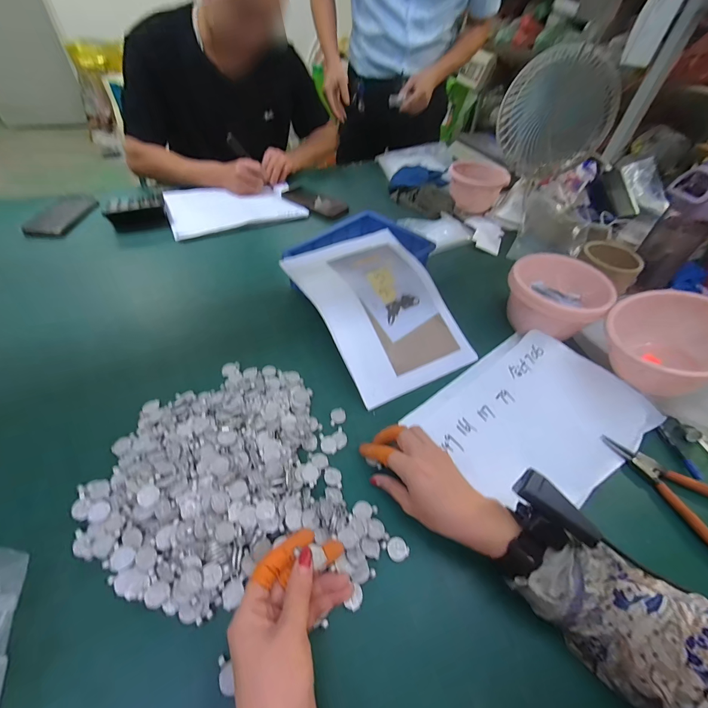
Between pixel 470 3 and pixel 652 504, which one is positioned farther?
pixel 470 3

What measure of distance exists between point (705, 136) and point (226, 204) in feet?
7.529

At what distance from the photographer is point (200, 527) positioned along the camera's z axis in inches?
13.02

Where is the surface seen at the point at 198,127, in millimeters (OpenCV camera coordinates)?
(-394, -573, 851)

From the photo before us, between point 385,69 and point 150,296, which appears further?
point 385,69

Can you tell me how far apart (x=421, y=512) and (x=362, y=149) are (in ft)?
4.920

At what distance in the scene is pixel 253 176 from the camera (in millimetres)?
839

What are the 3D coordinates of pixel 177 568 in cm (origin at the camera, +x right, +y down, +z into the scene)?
(-16.1, 19.6, 30.8)

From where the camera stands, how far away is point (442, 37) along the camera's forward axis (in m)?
1.006

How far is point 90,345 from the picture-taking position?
0.486 metres

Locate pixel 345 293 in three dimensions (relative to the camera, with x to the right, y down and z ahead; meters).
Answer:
(-0.012, -0.091, 0.512)

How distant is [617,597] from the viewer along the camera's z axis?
0.280 meters

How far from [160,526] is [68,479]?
14.1cm

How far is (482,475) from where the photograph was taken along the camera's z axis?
41.2 cm

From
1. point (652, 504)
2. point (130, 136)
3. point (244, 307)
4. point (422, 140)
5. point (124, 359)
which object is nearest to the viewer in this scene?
point (652, 504)

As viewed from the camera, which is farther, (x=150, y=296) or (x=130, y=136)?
(x=130, y=136)

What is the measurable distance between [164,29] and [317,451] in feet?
3.131

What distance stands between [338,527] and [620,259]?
2.258 ft

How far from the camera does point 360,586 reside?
1.058ft

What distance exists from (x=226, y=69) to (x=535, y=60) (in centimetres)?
66.6

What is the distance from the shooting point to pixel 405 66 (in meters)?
1.019

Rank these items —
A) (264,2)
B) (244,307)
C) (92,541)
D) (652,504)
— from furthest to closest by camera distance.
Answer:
(264,2), (244,307), (652,504), (92,541)

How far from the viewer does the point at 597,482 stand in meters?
0.416
